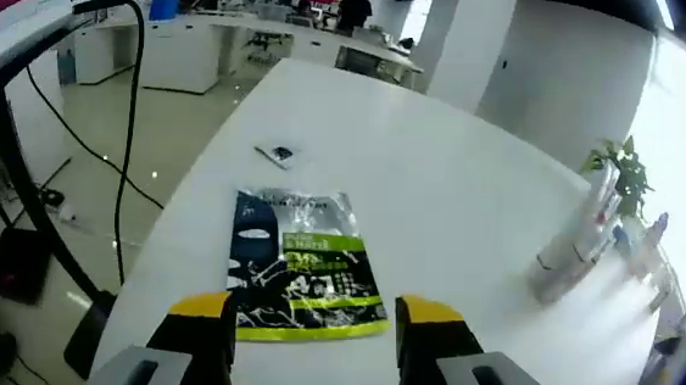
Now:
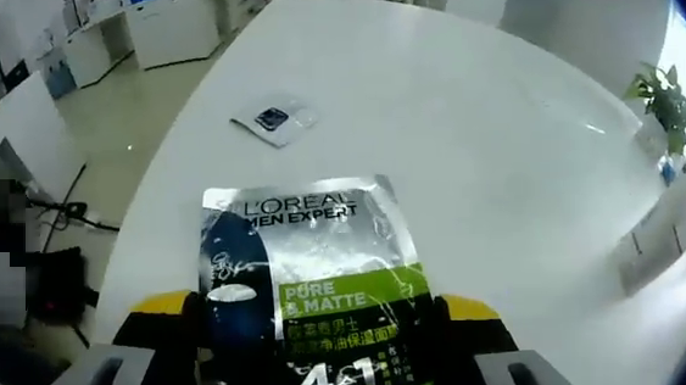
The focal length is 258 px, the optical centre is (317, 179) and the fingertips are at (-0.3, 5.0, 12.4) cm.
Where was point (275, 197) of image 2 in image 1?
[282, 194]
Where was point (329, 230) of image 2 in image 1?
[311, 213]
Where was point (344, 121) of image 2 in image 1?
[328, 162]
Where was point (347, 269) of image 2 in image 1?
[321, 232]
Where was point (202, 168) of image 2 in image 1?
[233, 173]
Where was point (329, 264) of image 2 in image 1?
[311, 228]
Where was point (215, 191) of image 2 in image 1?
[244, 185]
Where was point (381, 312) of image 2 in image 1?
[338, 254]
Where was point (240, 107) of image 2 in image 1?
[261, 140]
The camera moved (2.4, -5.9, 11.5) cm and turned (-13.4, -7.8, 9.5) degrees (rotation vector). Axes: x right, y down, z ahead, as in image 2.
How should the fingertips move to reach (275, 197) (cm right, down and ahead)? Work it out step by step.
In image 1: (282, 194)
Lens distortion: small
Corrected for the turn = (282, 194) rotated by (13.4, 7.8, -9.5) degrees = (315, 136)
Parallax in y = 136 - 197 = -61 px
Pixels from centre = 136 - 179 = -43 px
Depth = (focal length × move down - pixels from centre × move ahead) / parallax = (258 × (-5.9) - (-43) × 11.5) / (-61) = (-1522.2 - (-494.5)) / (-61) = -1027.7 / (-61) = 16.8 cm
Right of the camera = (x - centre x) × depth / focal length = (275 - 317) × 16.8 / 258 = -2.7 cm
Down from the camera = (y - centre y) × depth / focal length = (197 - 179) × 16.8 / 258 = 1.2 cm
Offset = (right, down, depth) - fingertips = (-2.7, 1.2, 16.8) - (-0.3, 5.0, 12.4) = (-2.4, -3.8, 4.4) cm
Would the fingertips close on that exact spot? no
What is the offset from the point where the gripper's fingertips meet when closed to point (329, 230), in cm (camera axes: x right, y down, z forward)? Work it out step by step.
In image 1: (311, 213)
Lens distortion: small
Corrected for the turn = (311, 213) rotated by (13.4, 7.8, -9.5) degrees = (347, 150)
Parallax in y = 150 - 230 = -80 px
Pixels from centre = 150 - 179 = -29 px
Depth = (focal length × move down - pixels from centre × move ahead) / parallax = (258 × (-5.9) - (-29) × 11.5) / (-80) = (-1522.2 - (-333.5)) / (-80) = -1188.7 / (-80) = 14.9 cm
Right of the camera = (x - centre x) × depth / focal length = (329 - 317) × 14.9 / 258 = 0.7 cm
Down from the camera = (y - centre y) × depth / focal length = (230 - 179) × 14.9 / 258 = 2.9 cm
Offset = (right, down, depth) - fingertips = (0.7, 2.9, 14.9) - (-0.3, 5.0, 12.4) = (1.0, -2.1, 2.5) cm
Would the fingertips close on that exact spot? no
